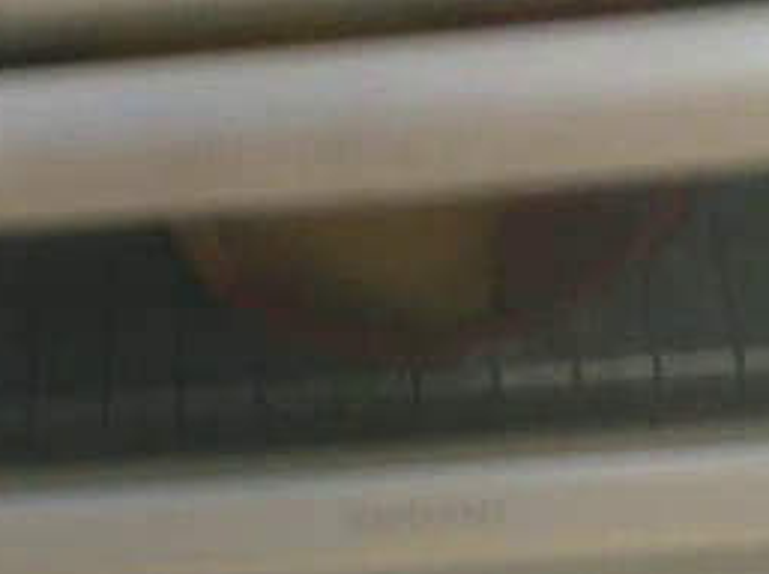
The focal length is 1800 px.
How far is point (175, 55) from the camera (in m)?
0.333
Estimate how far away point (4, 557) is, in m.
0.507
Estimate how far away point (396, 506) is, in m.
0.475
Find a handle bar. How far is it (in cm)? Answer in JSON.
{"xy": [270, 121], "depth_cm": 27.6}
